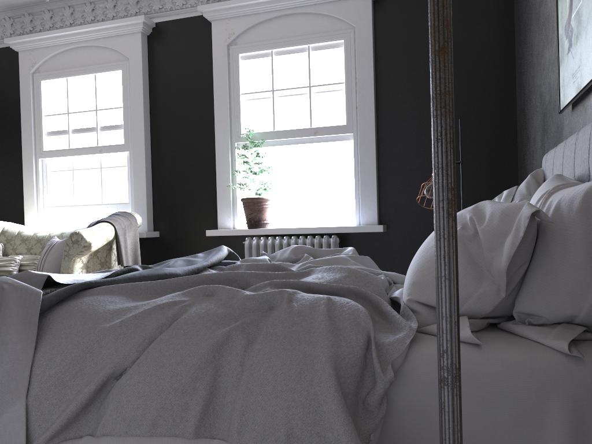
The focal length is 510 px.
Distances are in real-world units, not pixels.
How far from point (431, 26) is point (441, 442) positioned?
628 millimetres

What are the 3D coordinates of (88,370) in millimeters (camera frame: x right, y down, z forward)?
(-668, 444, 1647)

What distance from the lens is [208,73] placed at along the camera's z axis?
19.9ft

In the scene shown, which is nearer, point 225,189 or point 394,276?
point 394,276

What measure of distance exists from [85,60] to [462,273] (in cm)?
624

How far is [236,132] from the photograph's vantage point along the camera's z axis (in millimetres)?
5863

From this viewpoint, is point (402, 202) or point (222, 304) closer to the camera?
point (222, 304)

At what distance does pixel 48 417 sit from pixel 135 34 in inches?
220

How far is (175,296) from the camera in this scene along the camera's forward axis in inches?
73.9

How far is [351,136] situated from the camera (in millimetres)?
5532

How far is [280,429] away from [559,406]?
72 cm

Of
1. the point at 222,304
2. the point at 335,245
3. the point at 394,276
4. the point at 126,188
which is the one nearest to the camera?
the point at 222,304

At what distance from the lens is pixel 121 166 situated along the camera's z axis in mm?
6399

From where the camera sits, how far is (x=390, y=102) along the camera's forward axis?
5462 millimetres

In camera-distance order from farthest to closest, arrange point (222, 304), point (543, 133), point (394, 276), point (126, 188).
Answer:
point (126, 188)
point (543, 133)
point (394, 276)
point (222, 304)

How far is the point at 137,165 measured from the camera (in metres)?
6.21

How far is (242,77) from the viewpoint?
5.86m

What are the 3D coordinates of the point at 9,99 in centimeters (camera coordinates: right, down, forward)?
(-387, -180, 693)

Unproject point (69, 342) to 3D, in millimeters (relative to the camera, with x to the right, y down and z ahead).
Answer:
(-751, 365, 1697)

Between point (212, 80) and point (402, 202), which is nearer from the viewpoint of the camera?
point (402, 202)

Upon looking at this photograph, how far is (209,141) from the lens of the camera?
6083 mm

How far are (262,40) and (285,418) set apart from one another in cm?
517

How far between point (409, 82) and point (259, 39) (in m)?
1.76
